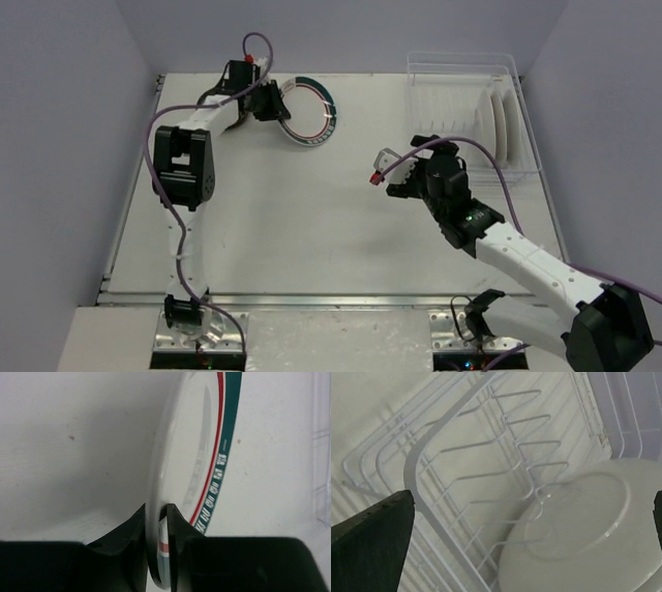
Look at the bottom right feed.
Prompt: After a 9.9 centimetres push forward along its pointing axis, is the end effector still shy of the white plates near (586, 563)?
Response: no

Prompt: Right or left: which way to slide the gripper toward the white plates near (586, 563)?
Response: Should be right.

